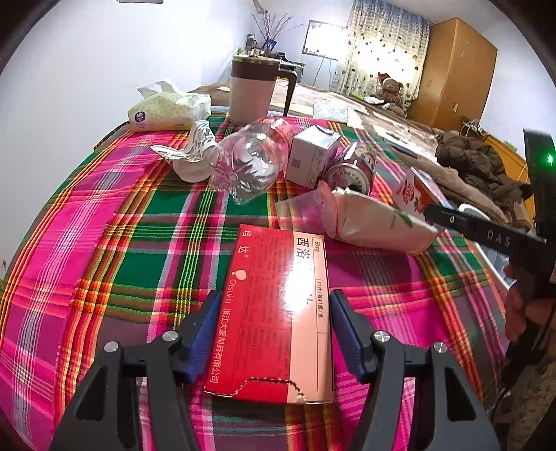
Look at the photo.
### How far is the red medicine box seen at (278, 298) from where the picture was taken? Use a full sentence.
The z-distance from the camera to the red medicine box seen at (278, 298) is 11.0 cm.

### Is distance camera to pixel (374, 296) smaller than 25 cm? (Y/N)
Y

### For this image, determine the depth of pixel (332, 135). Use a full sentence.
The camera's distance to pixel (332, 135) comes out to 22.0 cm.

